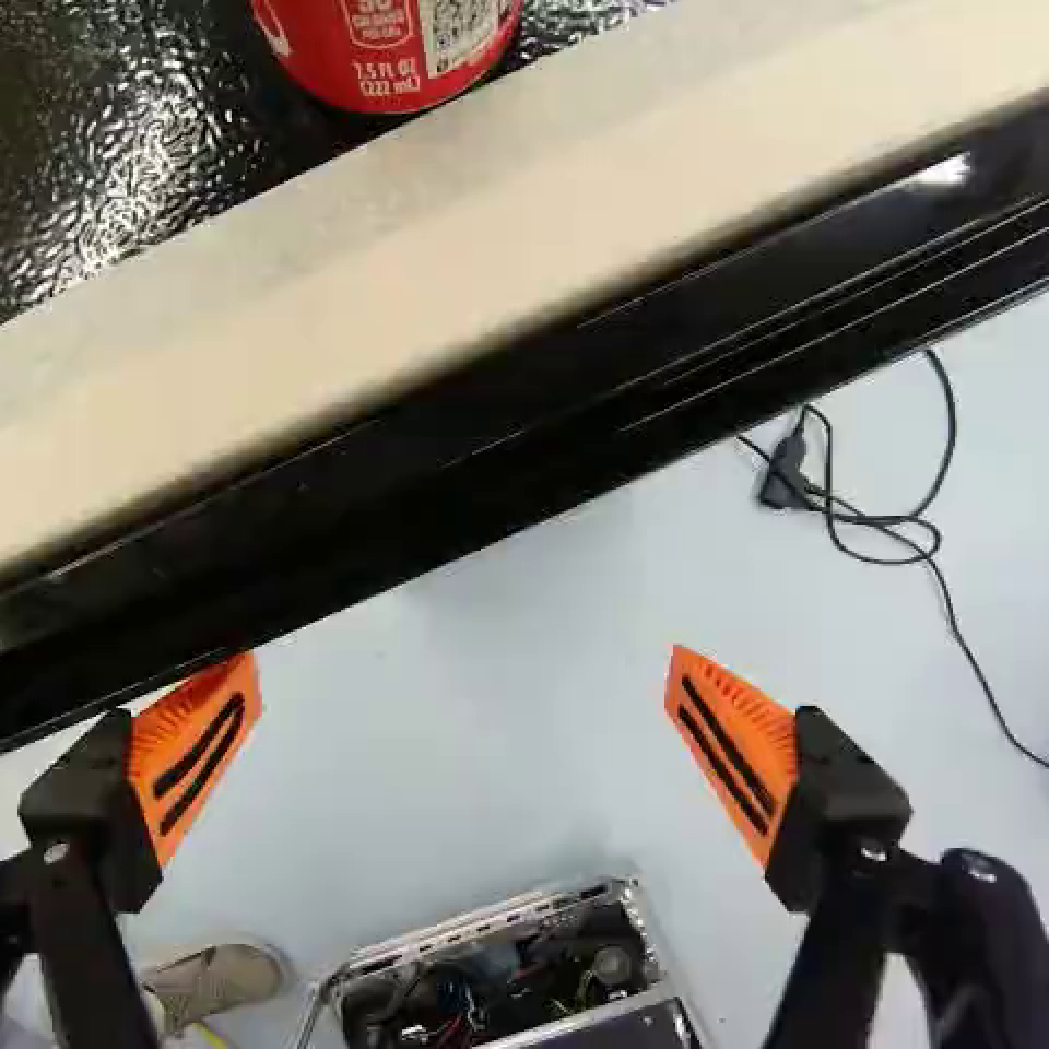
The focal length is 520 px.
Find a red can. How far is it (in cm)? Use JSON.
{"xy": [394, 49], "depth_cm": 9.6}
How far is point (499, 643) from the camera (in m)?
0.908
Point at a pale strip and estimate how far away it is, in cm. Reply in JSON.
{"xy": [283, 361], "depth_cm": 11.6}
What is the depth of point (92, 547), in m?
0.119
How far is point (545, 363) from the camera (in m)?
0.118
